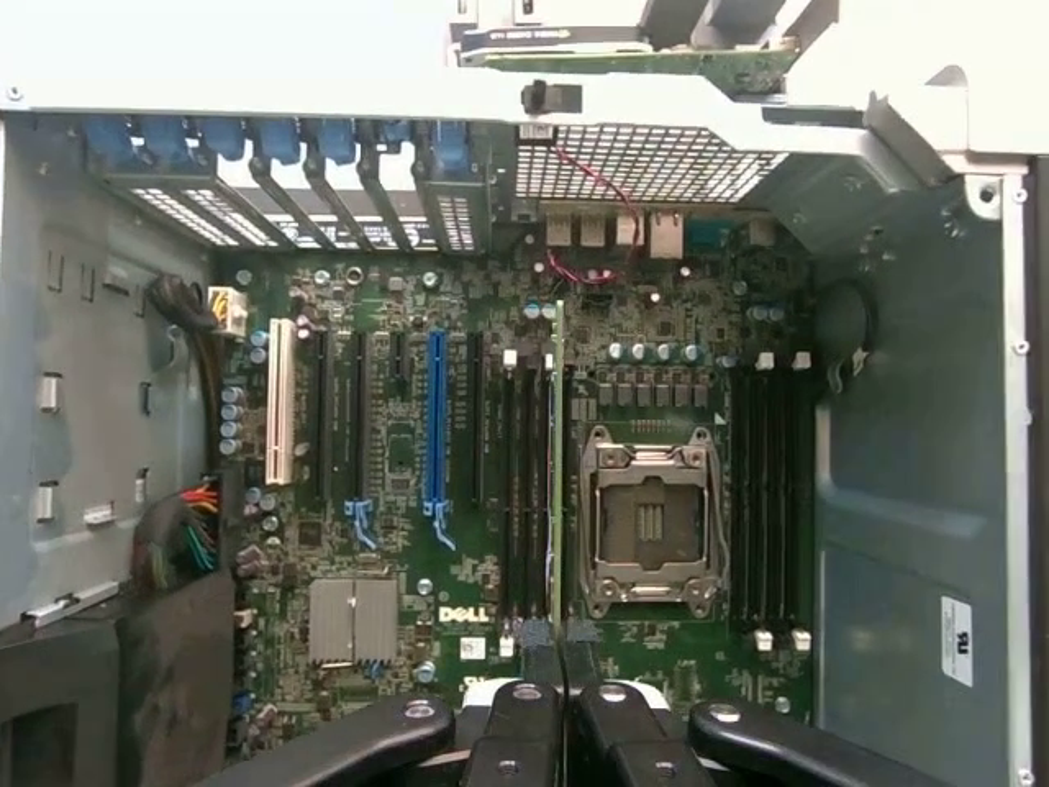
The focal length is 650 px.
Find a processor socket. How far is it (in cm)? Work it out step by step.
Pixel: (653, 548)
Endpoints: (652, 446), (652, 602)
Size in pixels = 602 − 446 = 156 px
Actual size ≈ 8.3 cm
Distance = focal length × actual size / size in pixels = 650 × 8.3 / 156 = 34.6 cm
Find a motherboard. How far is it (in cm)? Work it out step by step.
Pixel: (494, 443)
Endpoints: (246, 503), (811, 469)
Size in pixels = √((811 − 246)² + (503 − 469)²) = 566 px
Actual size ≈ 30.4 cm
Distance = focal length × actual size / size in pixels = 650 × 30.4 / 566 = 34.9 cm
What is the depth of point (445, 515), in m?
0.34
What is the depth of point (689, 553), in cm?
34.8
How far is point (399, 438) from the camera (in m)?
0.35
